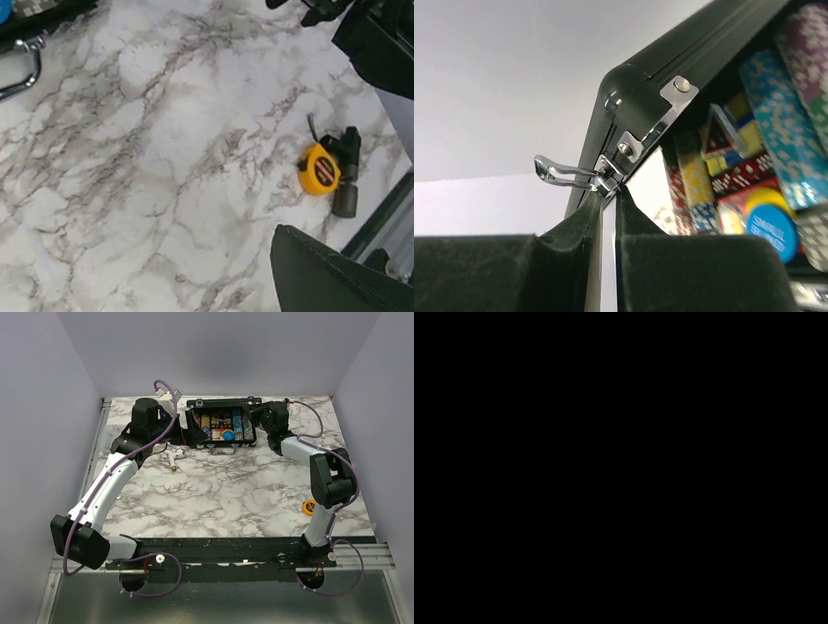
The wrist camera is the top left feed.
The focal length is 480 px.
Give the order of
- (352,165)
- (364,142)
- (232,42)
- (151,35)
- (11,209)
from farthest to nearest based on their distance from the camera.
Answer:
(364,142) → (352,165) → (232,42) → (151,35) → (11,209)

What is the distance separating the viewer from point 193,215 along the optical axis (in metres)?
0.514

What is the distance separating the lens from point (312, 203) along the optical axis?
64.0cm

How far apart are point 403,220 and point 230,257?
35.5cm

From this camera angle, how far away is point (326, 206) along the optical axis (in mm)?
656

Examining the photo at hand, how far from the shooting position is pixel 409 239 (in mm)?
759

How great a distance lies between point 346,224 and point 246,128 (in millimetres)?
206

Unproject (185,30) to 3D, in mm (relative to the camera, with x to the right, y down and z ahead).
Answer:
(-27, -147, 569)

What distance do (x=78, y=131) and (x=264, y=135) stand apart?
252 millimetres

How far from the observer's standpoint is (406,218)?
767 millimetres

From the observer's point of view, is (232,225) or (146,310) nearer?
(146,310)

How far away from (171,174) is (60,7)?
19.9 centimetres

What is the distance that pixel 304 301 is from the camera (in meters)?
0.122

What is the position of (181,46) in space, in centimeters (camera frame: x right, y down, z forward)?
(-3.1, -12.7, 56.0)

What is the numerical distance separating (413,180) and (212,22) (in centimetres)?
43.3

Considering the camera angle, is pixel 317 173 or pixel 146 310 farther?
pixel 317 173

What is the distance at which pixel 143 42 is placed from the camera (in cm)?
52.6

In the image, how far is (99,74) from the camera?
1.578ft

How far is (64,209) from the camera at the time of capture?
423mm

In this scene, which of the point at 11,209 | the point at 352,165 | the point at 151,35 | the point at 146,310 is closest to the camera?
the point at 11,209

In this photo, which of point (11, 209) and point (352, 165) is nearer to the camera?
point (11, 209)

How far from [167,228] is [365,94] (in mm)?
437

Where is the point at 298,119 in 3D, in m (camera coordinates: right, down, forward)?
(0.120, -0.048, 0.661)
